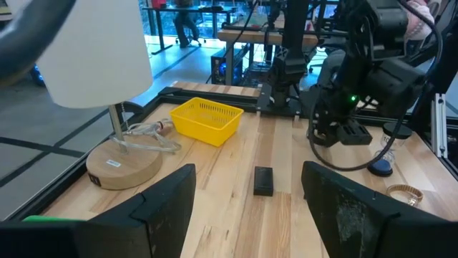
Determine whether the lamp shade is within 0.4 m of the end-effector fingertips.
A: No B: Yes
B

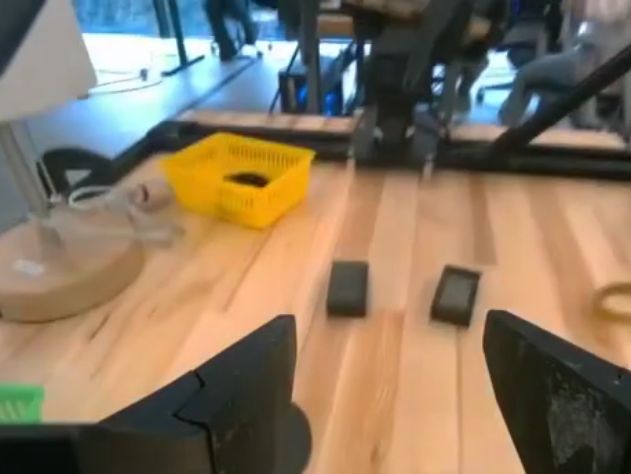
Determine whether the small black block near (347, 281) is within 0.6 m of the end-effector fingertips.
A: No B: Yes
B

